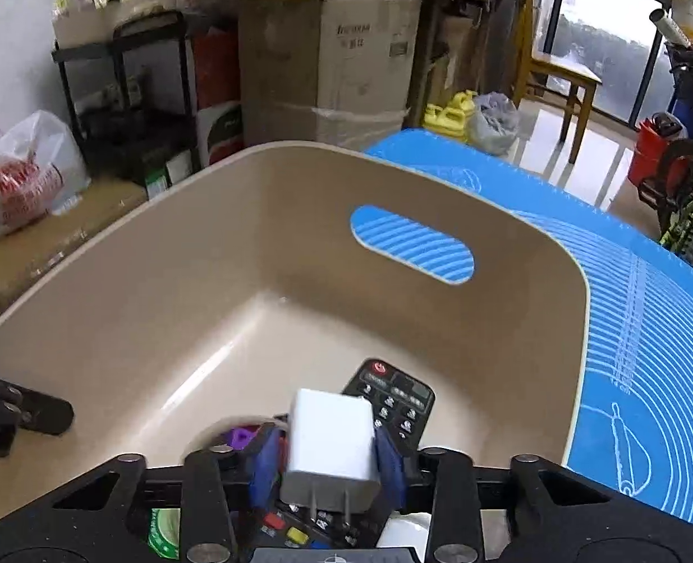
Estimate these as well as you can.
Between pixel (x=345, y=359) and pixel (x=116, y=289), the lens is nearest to pixel (x=116, y=289).
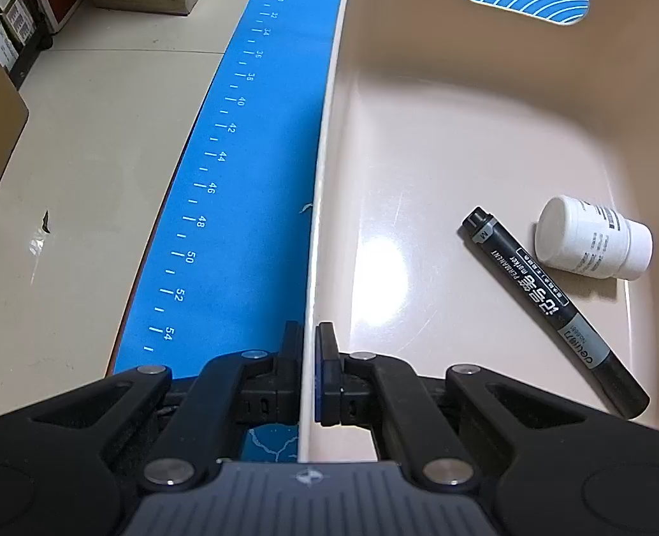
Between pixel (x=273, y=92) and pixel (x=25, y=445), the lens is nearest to pixel (x=25, y=445).
